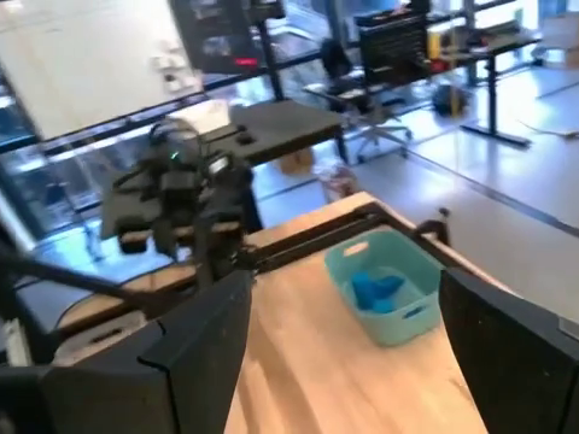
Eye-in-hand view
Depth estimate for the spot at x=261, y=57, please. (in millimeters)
1111
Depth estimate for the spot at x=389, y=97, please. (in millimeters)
3540
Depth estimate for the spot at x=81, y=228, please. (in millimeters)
3689
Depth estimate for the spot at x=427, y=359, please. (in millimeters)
543
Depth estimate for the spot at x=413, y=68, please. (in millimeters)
2420
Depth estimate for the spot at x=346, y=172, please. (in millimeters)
2709
